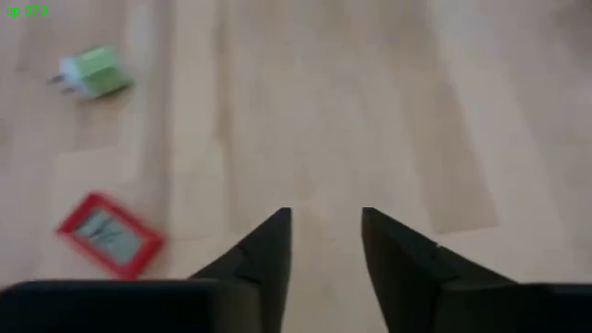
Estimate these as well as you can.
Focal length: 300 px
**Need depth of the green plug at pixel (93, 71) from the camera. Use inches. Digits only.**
9.0

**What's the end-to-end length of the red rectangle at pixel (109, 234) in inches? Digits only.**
2.5

